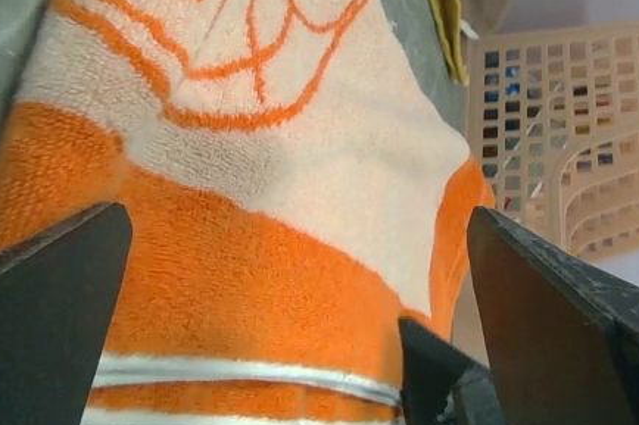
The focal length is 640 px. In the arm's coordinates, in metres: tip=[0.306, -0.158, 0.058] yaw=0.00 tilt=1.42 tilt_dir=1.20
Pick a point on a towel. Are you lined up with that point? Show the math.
Towel: at (224, 108)
Spot straight below the gripper: (148, 224)
Offset right in the image ≈ 0.023 m
Offset up in the image ≈ 0.039 m
Image right, in the arm's axes = (cos(yaw), sin(yaw)) = (cos(0.00), sin(0.00)) = (1.000, 0.000)
Image up, in the arm's axes = (-sin(yaw), cos(yaw)) = (0.000, 1.000)
Move = offset right * image right + offset up * image up = 0.023 * (1.000, 0.000) + 0.039 * (0.000, 1.000) = (0.023, 0.039) m
Goal = tip + move = (0.306, -0.158) + (0.023, 0.039) = (0.329, -0.119) m
Length of the move = sqrt(0.023^2 + 0.039^2) = 0.045 m
Lined up (within 0.02 m)? 0.045 >= 0.02, so no
